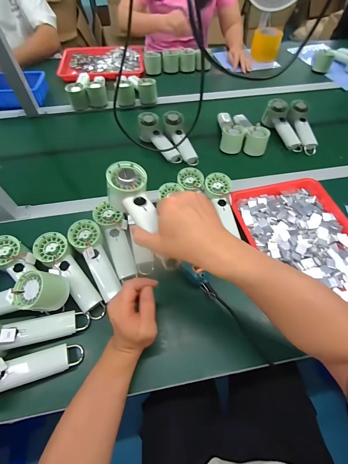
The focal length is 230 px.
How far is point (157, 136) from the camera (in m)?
0.680
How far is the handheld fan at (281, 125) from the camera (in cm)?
74.6
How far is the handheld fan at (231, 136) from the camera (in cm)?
73.3
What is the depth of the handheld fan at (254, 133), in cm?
72.6
